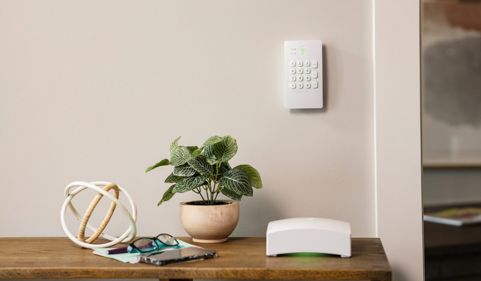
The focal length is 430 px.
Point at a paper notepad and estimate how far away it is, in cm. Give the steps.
Pixel: (134, 255)
Edges: (93, 253), (198, 247)
Span in the image = sqrt((198 - 93)**2 + (253 - 247)**2) = 105 px
Physical span ~ 19.7 cm
Depth = focal length * physical span / span in the image = 430 * 19.7 / 105 = 80.7 cm
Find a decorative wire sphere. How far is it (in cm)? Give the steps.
Pixel: (91, 208)
Edges: (65, 200), (136, 228)
Span in the image = sqrt((136 - 65)**2 + (228 - 200)**2) = 76 px
Physical span ~ 15.7 cm
Depth = focal length * physical span / span in the image = 430 * 15.7 / 76 = 88.8 cm
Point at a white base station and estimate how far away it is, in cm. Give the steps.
Pixel: (308, 236)
Edges: (266, 236), (349, 236)
Span in the image = 349 - 266 = 83 px
Physical span ~ 15.4 cm
Depth = focal length * physical span / span in the image = 430 * 15.4 / 83 = 79.8 cm
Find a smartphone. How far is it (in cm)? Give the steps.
Pixel: (177, 255)
Edges: (138, 259), (216, 251)
Span in the image = sqrt((216 - 138)**2 + (259 - 251)**2) = 78 px
Physical span ~ 14.2 cm
Depth = focal length * physical span / span in the image = 430 * 14.2 / 78 = 78.3 cm
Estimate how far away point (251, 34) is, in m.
1.05
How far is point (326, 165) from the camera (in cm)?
103.3
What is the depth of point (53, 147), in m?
1.08
